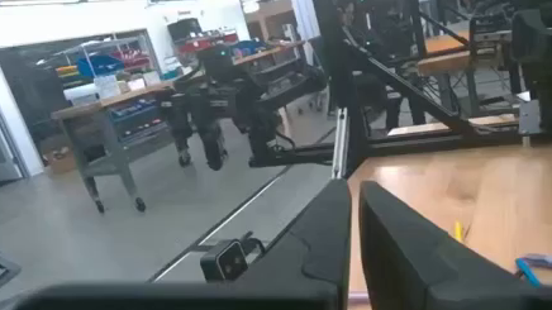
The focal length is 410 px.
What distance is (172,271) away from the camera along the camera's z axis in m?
2.60

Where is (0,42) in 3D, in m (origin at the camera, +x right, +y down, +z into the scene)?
(-3.477, -1.438, 5.506)

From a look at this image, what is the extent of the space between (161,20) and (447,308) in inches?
256.41

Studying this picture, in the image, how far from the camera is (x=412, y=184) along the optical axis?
0.65 metres

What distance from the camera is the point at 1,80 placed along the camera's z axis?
5607 mm

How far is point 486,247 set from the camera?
0.43m

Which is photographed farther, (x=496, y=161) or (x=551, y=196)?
(x=496, y=161)

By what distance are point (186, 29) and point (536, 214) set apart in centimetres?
598.7

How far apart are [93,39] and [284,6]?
2.67 m

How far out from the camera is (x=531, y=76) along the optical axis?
0.60 meters

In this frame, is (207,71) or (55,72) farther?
(55,72)

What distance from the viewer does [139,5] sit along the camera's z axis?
19.519ft

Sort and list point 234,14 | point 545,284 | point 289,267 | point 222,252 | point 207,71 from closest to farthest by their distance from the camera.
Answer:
point 289,267 < point 545,284 < point 222,252 < point 207,71 < point 234,14

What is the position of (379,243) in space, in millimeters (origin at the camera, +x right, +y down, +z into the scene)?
(22, 19, 88)

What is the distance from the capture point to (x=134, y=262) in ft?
9.28

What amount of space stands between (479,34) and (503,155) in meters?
0.24

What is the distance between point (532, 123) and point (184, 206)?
324.1cm

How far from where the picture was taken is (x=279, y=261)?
0.07 meters

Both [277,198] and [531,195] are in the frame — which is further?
[277,198]

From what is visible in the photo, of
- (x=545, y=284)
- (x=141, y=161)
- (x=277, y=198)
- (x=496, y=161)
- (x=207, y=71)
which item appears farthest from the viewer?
(x=141, y=161)

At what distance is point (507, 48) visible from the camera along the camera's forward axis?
1.685ft

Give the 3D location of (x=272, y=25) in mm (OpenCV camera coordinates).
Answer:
(-35, -1855, 5883)

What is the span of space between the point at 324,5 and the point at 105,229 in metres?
3.34
